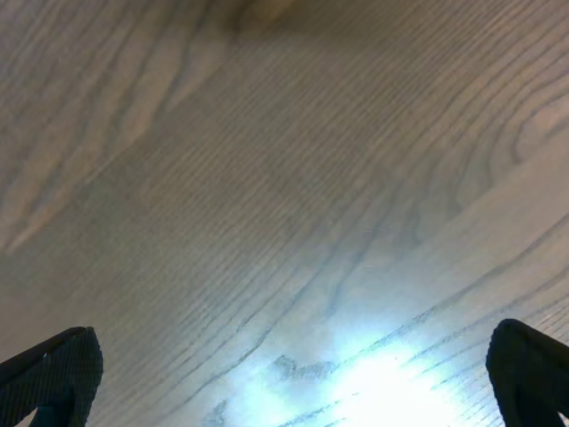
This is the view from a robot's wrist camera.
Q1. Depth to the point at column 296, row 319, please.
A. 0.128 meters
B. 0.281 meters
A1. B

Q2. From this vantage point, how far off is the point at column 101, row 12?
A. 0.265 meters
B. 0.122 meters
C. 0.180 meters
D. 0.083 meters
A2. A

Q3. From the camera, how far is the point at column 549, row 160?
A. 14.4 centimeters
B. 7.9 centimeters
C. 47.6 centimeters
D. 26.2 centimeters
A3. D

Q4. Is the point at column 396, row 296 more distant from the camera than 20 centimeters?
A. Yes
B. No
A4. A

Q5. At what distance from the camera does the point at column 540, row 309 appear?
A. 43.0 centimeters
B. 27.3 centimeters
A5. B

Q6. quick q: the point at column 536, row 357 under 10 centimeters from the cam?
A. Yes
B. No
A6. A

